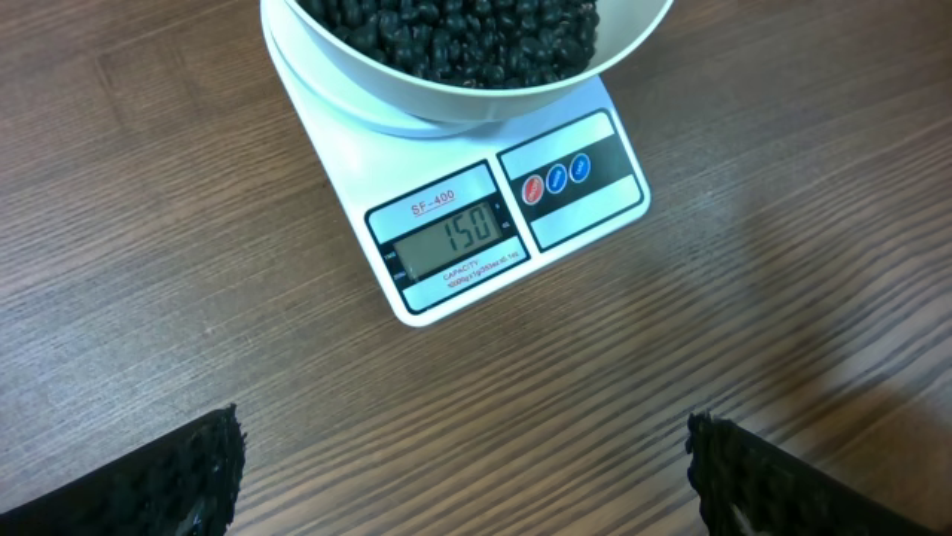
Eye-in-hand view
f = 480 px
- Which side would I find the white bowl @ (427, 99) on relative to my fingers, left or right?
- Left
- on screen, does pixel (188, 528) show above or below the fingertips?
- Below
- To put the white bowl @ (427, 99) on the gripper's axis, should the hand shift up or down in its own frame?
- Up
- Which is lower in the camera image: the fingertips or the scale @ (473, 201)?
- The fingertips
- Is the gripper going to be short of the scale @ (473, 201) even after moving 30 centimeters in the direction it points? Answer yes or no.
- No
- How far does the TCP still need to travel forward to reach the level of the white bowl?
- 11.3 centimeters
